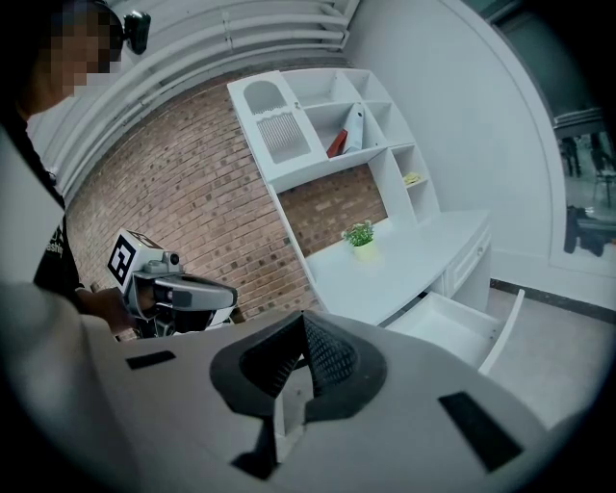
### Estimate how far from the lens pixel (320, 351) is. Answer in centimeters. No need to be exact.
7 cm

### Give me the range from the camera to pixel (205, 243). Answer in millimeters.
842 mm

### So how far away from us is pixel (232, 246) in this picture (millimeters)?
877 mm

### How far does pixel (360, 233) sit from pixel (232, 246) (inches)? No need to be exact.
30 in

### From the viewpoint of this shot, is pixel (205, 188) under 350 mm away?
No

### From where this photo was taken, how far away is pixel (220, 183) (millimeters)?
834 mm

